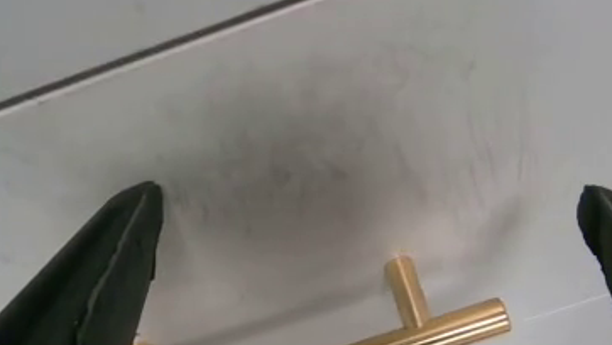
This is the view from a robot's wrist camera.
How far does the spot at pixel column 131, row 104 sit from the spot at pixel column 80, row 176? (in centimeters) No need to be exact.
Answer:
2 cm
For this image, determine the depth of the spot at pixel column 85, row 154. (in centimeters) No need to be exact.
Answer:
12 cm
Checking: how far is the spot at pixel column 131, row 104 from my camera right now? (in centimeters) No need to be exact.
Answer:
12 cm
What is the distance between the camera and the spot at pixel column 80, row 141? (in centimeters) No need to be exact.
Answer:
12 cm
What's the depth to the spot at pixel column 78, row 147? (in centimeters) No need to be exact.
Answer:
12 cm
